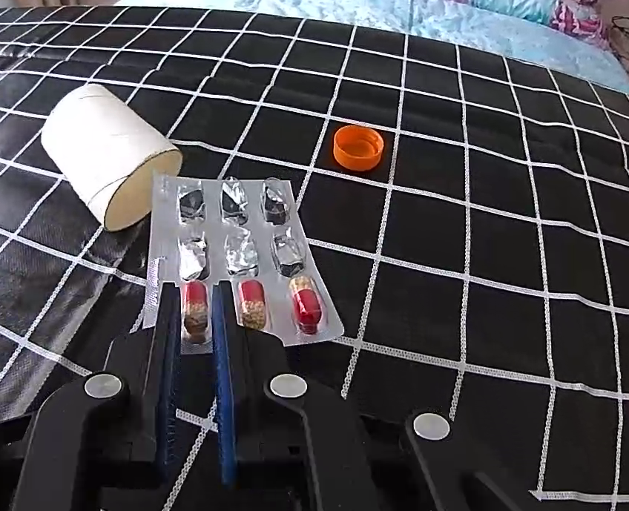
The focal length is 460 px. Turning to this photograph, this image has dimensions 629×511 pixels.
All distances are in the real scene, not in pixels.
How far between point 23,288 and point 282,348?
17.0 centimetres

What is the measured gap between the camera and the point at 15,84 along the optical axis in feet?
1.005

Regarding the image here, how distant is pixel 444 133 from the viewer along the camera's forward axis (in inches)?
11.61

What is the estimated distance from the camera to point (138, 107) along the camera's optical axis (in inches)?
11.50

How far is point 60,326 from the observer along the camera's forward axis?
0.614ft

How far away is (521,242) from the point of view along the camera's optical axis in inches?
9.53

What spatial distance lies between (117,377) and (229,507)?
105mm

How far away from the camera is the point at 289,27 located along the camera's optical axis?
14.71 inches

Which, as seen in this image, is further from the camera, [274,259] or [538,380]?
[538,380]

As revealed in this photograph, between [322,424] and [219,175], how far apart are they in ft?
0.677

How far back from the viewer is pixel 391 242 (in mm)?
236

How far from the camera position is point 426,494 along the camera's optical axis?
0.062 metres

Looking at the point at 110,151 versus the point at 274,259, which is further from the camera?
the point at 110,151

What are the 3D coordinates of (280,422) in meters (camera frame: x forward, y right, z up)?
(0.078, -0.005, -0.030)

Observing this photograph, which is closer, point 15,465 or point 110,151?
point 15,465

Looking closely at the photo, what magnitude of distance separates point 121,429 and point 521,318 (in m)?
0.198

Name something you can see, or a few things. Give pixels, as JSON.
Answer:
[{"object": "pill blister", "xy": [239, 259]}]

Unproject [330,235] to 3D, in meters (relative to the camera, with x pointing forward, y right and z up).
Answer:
(0.236, 0.008, 0.010)
